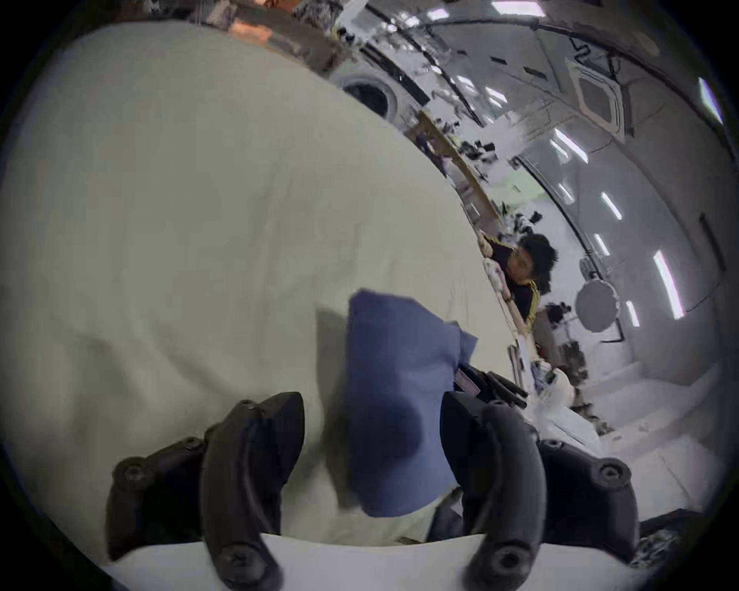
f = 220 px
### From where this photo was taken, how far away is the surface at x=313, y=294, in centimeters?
15.8

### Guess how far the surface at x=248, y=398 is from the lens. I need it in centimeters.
9.7

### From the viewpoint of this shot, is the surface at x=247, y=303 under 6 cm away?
no

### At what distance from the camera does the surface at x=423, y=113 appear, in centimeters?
111.6

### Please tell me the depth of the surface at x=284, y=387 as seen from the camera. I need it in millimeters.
115

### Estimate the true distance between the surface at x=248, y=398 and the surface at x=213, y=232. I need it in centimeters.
10.4

